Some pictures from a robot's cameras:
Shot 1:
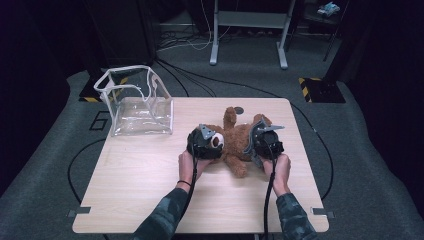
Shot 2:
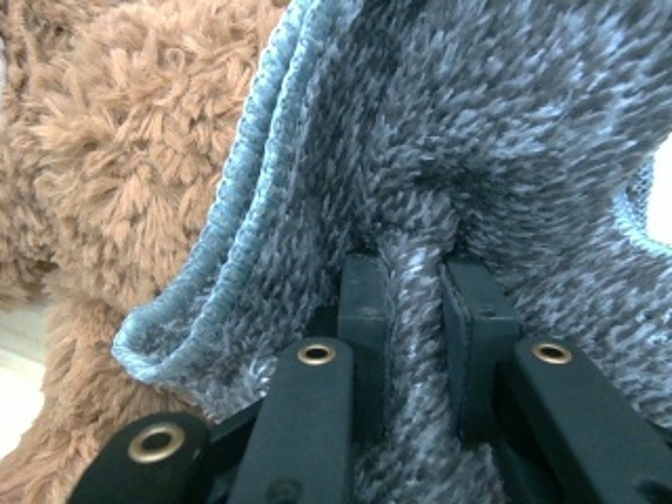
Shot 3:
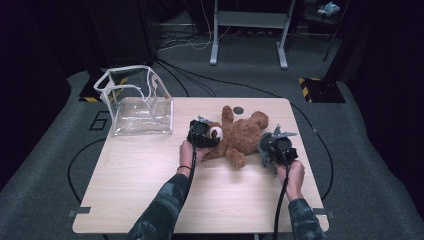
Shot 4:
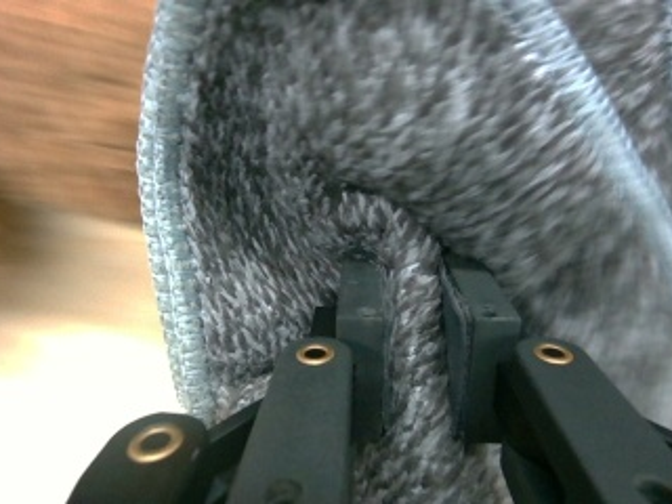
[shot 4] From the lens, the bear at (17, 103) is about 186 mm away.
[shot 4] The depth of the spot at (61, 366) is 151 mm.
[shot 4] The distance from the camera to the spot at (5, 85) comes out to 189 mm.
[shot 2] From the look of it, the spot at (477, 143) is 84 mm from the camera.
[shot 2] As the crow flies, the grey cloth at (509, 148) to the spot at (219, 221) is 56 mm.
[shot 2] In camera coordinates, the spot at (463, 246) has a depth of 99 mm.
